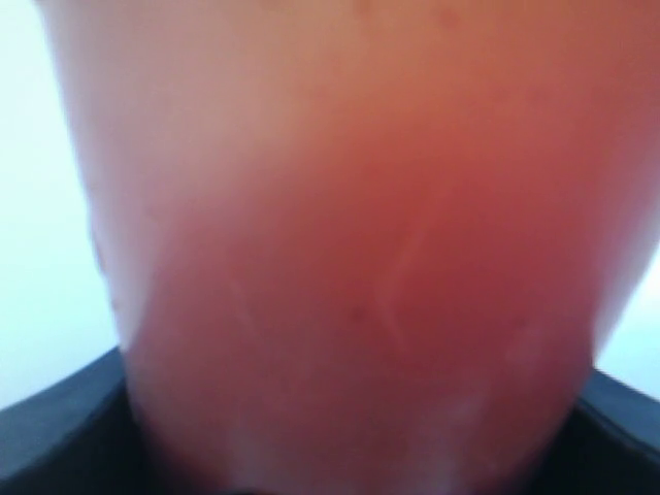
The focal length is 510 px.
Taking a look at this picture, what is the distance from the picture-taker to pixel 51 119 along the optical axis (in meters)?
0.222

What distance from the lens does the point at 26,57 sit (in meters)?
0.250

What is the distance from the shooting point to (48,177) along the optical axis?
0.658 ft

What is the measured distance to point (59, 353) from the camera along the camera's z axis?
163mm

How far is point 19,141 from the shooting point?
213 mm

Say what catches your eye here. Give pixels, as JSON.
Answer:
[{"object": "bottle", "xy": [352, 237]}]

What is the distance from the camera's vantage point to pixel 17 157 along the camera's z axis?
0.680 ft

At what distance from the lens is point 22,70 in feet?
0.799

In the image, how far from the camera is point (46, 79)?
0.787ft
